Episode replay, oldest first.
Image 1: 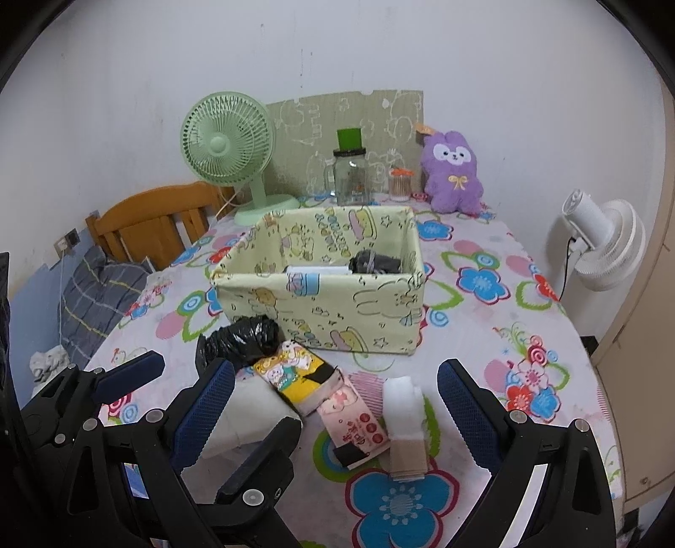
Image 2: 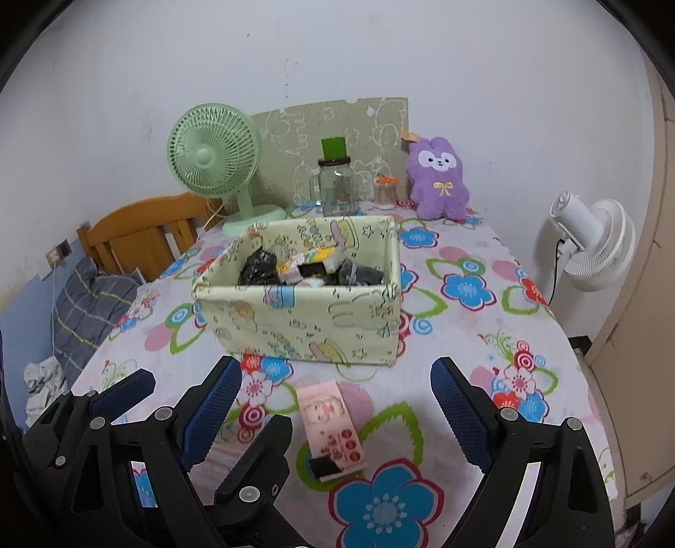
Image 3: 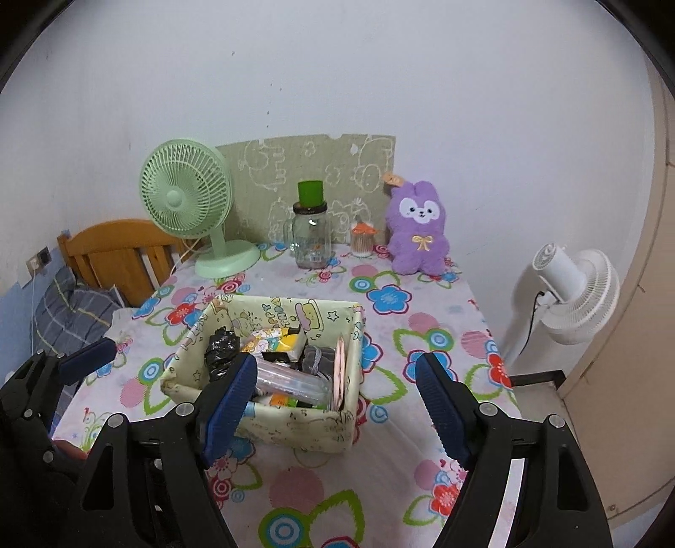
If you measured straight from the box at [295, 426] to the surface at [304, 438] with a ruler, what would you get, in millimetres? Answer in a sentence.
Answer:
The surface at [304, 438] lies at a distance from the box at [295, 426] of about 29 mm.
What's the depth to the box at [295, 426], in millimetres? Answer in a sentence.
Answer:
In this image, the depth of the box at [295, 426] is roughly 201 mm.
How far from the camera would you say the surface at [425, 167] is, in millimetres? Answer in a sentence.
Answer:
The camera sees the surface at [425, 167] at a depth of 549 mm.
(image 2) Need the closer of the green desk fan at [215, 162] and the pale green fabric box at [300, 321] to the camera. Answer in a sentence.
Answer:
In the depth comparison of the green desk fan at [215, 162] and the pale green fabric box at [300, 321], the closer one is the pale green fabric box.
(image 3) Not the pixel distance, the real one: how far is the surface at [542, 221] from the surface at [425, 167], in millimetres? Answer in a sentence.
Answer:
A straight line from the surface at [542, 221] to the surface at [425, 167] would be 403 mm long.
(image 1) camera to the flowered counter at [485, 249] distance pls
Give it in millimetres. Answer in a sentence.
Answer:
The estimated depth of the flowered counter at [485, 249] from the camera is 390 mm.
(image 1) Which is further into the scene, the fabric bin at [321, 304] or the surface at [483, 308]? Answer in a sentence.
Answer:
Depth comparison of the fabric bin at [321, 304] and the surface at [483, 308]: the farther is the surface at [483, 308].
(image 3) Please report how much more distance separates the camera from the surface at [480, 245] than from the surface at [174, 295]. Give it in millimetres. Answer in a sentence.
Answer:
Depth-wise, the surface at [480, 245] exceeds the surface at [174, 295] by 136 mm.
